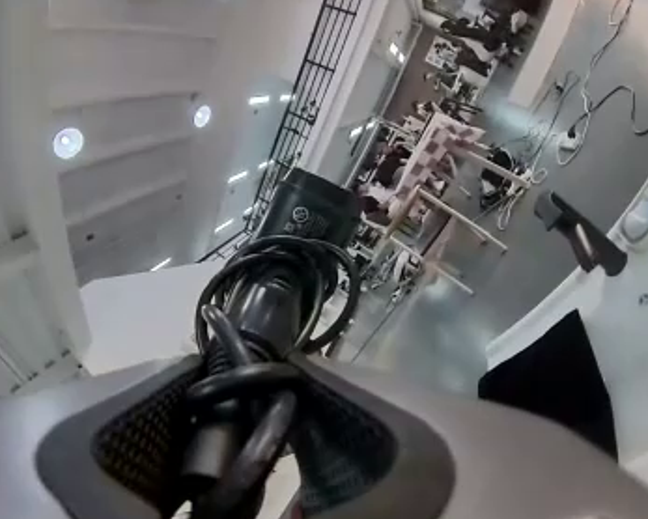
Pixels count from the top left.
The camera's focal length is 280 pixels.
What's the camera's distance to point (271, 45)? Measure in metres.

Approximately 5.14 m.

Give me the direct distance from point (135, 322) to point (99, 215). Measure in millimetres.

About 3110 mm, straight-line.

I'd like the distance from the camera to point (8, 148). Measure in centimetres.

Somewhere near 80 cm.

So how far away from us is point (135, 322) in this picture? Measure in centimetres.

Close to 318 cm.

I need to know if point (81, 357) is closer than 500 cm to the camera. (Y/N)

Y

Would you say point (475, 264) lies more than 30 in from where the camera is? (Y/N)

Y

